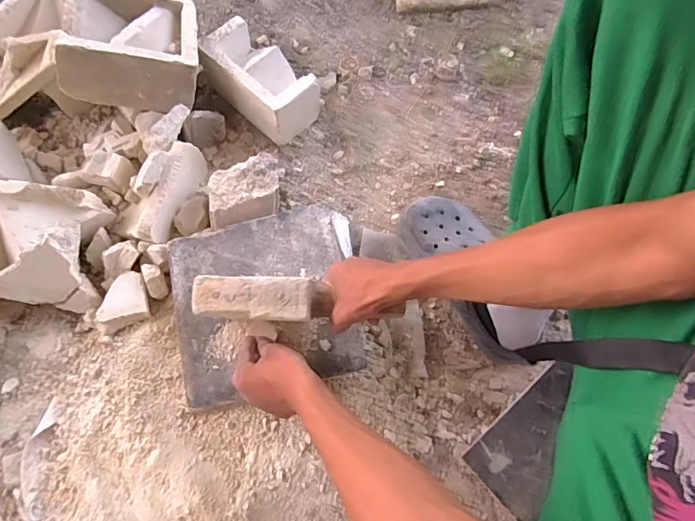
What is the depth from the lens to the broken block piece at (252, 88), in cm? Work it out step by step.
Opposite edges: (208, 34), (311, 124)
Actual size across the view ≈ 24.0 cm
Size in pixels = √((311 - 208)² + (124 - 34)²) = 137 px
Focal length ≈ 460 px
Depth = focal length × actual size / size in pixels = 460 × 24.0 / 137 = 80.6 cm
